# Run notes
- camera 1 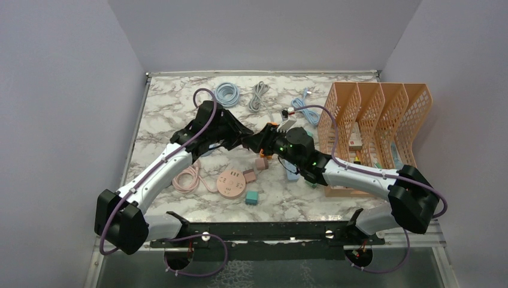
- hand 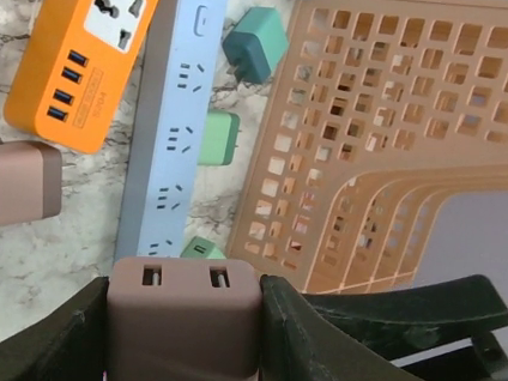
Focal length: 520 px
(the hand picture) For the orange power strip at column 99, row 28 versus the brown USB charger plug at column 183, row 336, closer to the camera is the brown USB charger plug.
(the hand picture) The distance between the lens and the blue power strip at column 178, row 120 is 13.8 inches.
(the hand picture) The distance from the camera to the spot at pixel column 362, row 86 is 17.1 inches.
